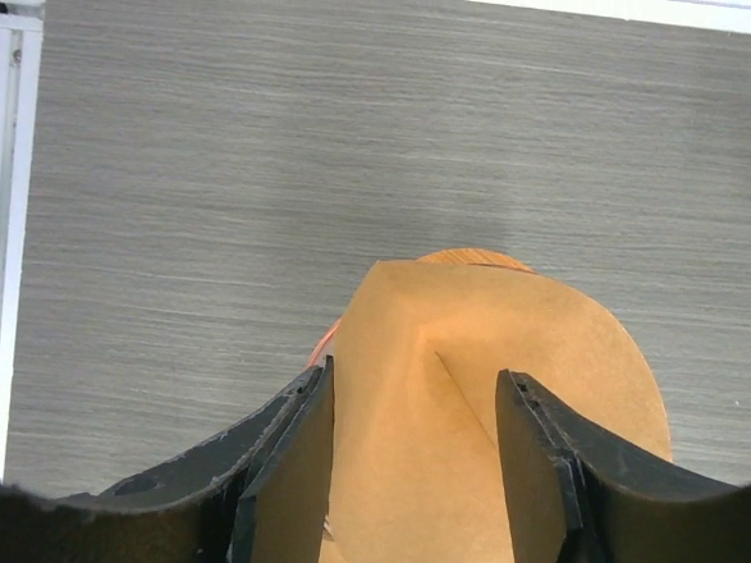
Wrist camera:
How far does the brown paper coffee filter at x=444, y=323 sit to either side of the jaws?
Roughly 7 mm right.
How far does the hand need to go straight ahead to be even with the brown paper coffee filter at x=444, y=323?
Approximately 19 mm.
